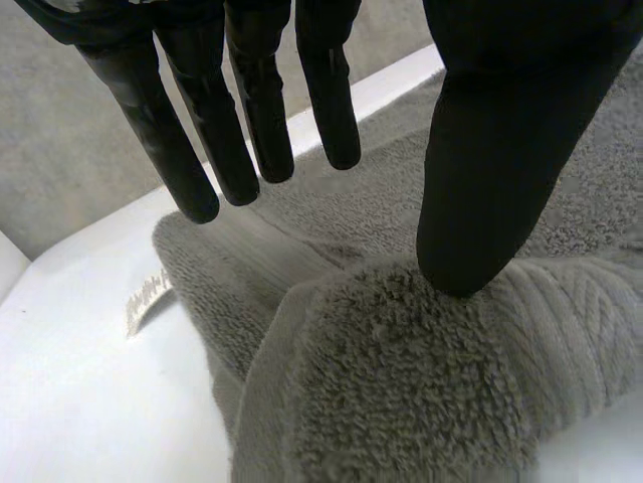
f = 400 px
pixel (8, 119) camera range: 20 in
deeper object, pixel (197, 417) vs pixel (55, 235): Pixel (55, 235)
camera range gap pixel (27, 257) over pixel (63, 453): 14 in
